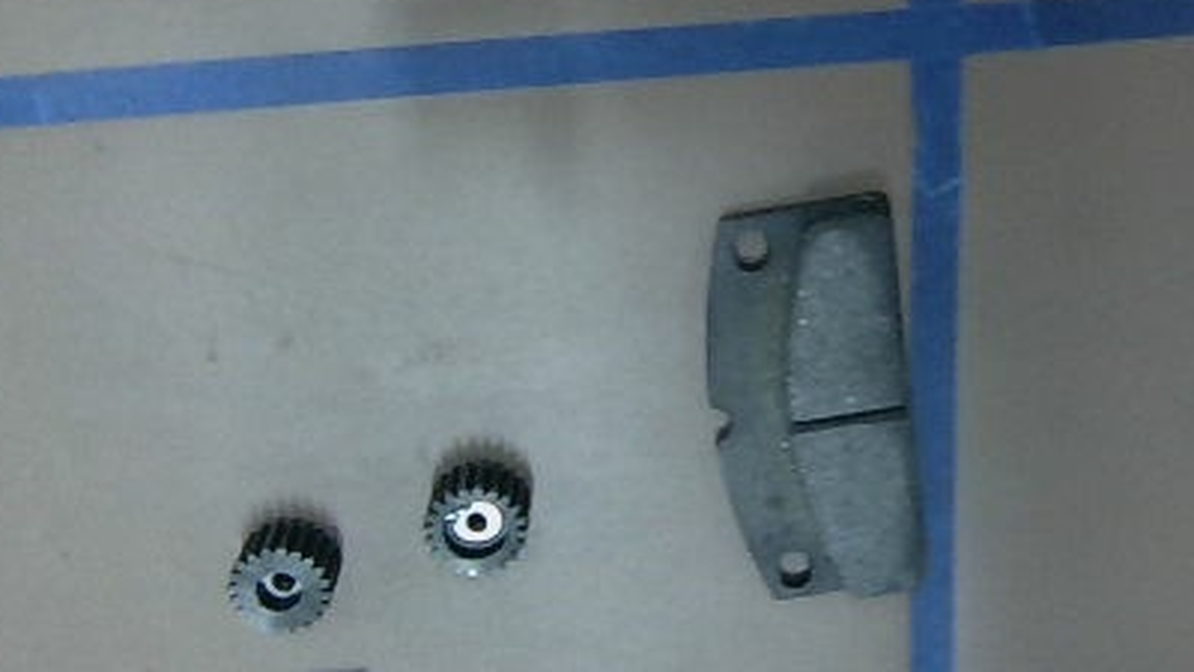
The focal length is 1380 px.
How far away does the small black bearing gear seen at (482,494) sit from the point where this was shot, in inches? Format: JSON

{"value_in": 11.2}

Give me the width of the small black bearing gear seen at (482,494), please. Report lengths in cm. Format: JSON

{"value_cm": 2.2}

